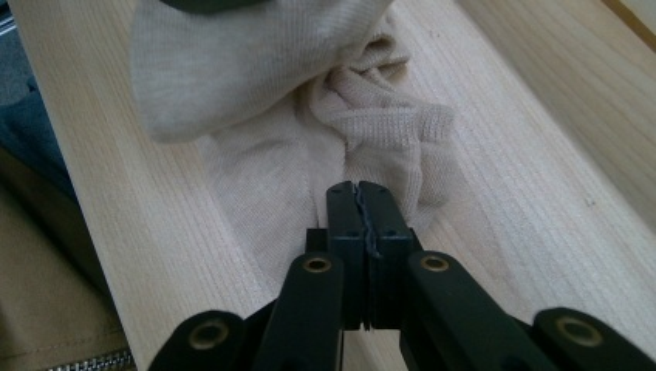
Operator: If I'm looking through this camera, how far away is the sock near <310, 93>? Reply in plain English.
Robot: The sock near <310, 93> is at a depth of 10.9 centimetres.
Operator: From where this photo was taken, how far away is the surface at <480, 102>? Reply in plain English.
Robot: The surface at <480, 102> is at a depth of 12.3 centimetres.
Operator: Find the distance between the surface at <163, 339> and the sock near <310, 93>. Reply in plain English.
Robot: A string stretched from the surface at <163, 339> to the sock near <310, 93> would measure 9.7 centimetres.
Operator: For this image, determine the depth of the surface at <105, 119>. Reply in plain English.
Robot: The distance between the camera and the surface at <105, 119> comes out to 13.8 centimetres.
Operator: At what distance from the camera does the surface at <208, 266> appear? Reply in plain English.
Robot: In this image, the depth of the surface at <208, 266> is roughly 11.9 centimetres.
Operator: How much distance separates the camera from the surface at <191, 172>? Reply in plain English.
Robot: The surface at <191, 172> sits 12.8 centimetres from the camera.
